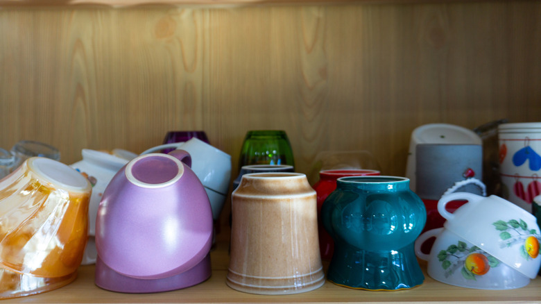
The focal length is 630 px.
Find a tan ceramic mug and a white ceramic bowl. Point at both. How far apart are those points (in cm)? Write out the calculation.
Tan ceramic mug: at (274, 235), depth ≈ 53.3 cm
White ceramic bowl: at (466, 264), depth ≈ 54.5 cm
Offset in the image plane ≈ 16.8 cm
Depth offset = 54.5 − 53.3 = 1.2 cm
Total distance = √(offset in the image plane² + depth offset²) = √(16.8² + 1.2²) = 16.8 cm
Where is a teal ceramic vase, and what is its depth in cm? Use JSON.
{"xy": [374, 233], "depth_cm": 53.2}
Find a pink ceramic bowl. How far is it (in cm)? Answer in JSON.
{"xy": [154, 218], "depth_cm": 52.2}
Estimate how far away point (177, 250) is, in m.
0.528
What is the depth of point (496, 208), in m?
0.555
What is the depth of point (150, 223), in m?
0.521
